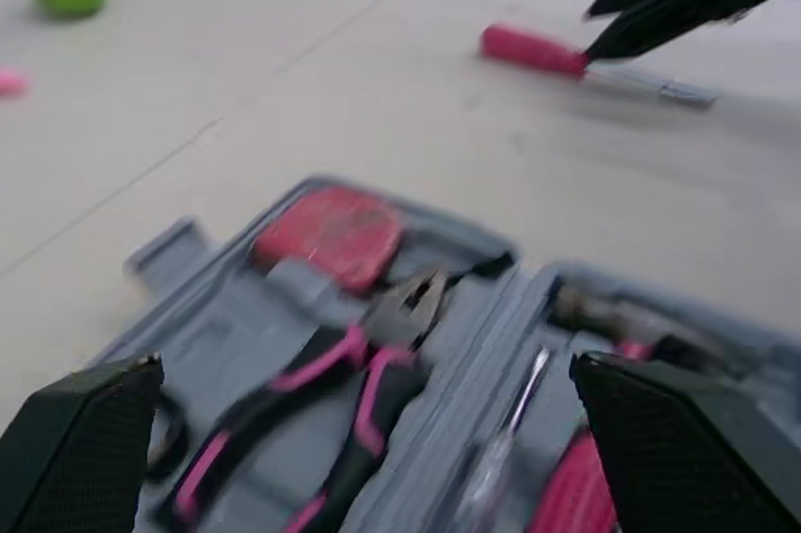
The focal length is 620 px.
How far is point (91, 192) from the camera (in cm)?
37.3
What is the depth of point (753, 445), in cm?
6.4
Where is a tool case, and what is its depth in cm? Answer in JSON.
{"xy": [226, 322], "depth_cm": 26.7}
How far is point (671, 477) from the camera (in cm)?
7.4
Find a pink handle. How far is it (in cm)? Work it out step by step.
Pixel: (508, 46)
Endpoints: (481, 37), (586, 63)
Size in the image = √((586 - 481)² + (63 - 37)²) = 108 px
Physical size ≈ 8.4 cm
Depth = focal length · physical size / size in the image = 620 · 8.4 / 108 = 48.2 cm
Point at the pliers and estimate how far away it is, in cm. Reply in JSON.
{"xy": [380, 345], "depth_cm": 24.6}
